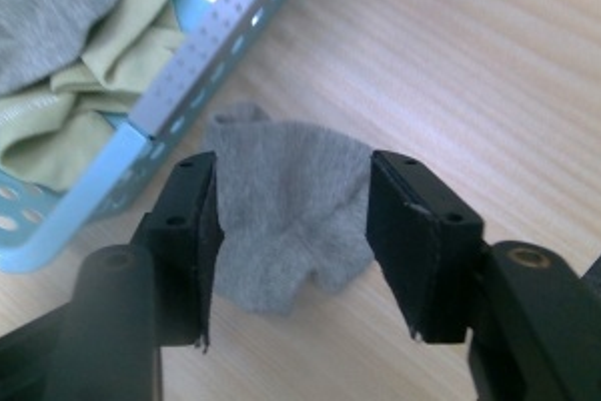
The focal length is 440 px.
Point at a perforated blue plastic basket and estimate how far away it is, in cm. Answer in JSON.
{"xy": [17, 221], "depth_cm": 16.0}
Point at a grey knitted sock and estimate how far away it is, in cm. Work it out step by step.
Position in the image: (293, 167)
Opposite edges: (287, 124), (290, 308)
Apparent size = sqrt((290 - 287)^2 + (308 - 124)^2) = 184 px
Physical size ≈ 8.6 cm
Distance from the camera = focal length * physical size / apparent size = 440 * 8.6 / 184 = 20.6 cm
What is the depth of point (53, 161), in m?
0.196
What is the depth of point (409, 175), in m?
0.089
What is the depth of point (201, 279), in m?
0.077
